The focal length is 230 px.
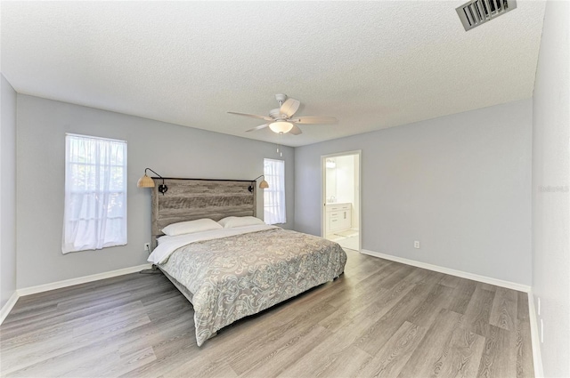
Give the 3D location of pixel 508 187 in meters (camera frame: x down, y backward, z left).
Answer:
(-0.02, -3.04, -2.97)

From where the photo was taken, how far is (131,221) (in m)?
3.58

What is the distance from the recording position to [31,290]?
282cm

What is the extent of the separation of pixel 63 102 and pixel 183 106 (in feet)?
5.08

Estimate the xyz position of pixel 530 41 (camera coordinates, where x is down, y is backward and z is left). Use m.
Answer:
(-1.16, -1.80, -1.93)

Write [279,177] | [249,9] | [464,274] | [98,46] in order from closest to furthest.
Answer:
[249,9], [98,46], [464,274], [279,177]

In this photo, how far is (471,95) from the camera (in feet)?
9.20

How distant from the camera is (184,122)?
390 cm

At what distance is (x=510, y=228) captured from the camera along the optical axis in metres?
3.03

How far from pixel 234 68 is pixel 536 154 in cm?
312

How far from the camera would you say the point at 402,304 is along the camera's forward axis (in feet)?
8.56

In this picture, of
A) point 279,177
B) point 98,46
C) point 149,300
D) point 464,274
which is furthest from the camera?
point 279,177

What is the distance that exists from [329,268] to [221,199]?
243 cm

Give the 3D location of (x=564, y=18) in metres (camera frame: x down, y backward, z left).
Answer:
(-0.72, -0.96, -1.17)

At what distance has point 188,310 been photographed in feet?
8.18

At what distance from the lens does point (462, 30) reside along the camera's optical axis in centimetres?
169

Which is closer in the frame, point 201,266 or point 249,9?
point 249,9

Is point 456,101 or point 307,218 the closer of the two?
point 456,101

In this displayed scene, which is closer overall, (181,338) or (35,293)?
(181,338)

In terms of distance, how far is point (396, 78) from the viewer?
2379 mm

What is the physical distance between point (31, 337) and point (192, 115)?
3.00 meters

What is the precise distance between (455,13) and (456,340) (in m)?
2.57

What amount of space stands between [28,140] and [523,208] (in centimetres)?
631
